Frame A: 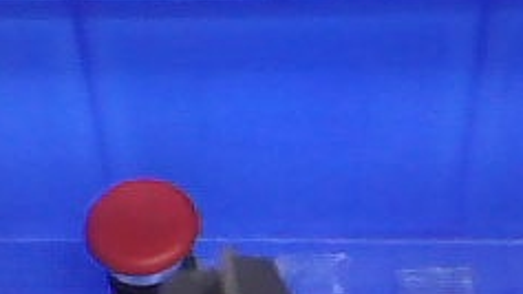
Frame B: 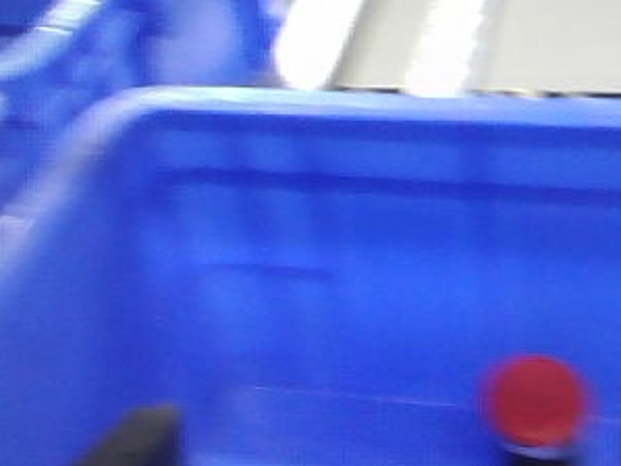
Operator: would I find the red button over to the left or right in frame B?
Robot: Right.
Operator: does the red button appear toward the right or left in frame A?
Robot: Left.
